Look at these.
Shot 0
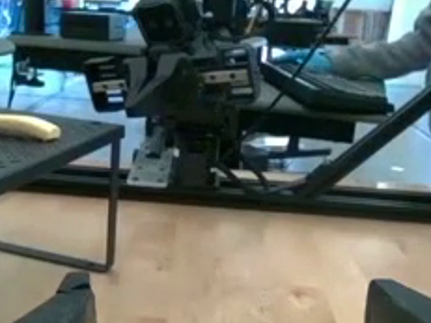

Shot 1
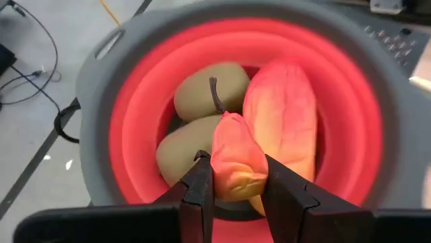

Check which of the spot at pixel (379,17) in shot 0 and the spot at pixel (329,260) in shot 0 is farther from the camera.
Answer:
The spot at pixel (379,17) in shot 0.
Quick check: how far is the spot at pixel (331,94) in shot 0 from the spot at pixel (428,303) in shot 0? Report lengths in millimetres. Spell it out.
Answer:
One thousand thirty-four millimetres.
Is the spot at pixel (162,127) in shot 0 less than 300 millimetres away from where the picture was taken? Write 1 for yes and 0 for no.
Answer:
0
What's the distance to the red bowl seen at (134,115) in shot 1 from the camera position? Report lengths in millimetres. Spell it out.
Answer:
One hundred seventy millimetres.
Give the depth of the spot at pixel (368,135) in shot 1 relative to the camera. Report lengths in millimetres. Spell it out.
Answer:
One hundred thirty-one millimetres.
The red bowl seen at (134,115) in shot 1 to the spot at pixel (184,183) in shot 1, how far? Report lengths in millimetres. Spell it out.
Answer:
One hundred twelve millimetres.
